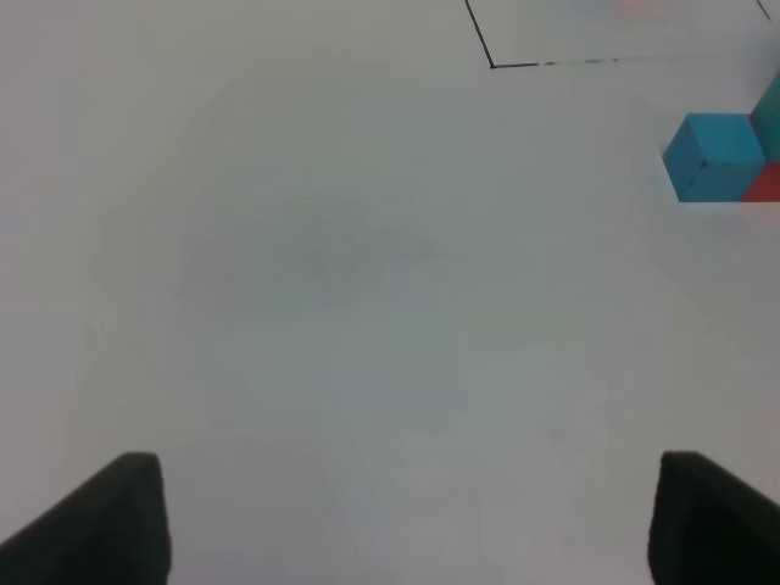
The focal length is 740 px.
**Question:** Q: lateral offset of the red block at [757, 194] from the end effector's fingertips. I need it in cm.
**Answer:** 20.5 cm to the right.

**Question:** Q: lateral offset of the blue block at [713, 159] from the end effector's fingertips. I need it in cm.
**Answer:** 16.9 cm to the right.

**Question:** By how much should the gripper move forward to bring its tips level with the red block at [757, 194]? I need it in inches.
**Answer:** Approximately 12.3 in.

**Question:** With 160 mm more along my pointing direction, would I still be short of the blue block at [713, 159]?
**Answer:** Yes.

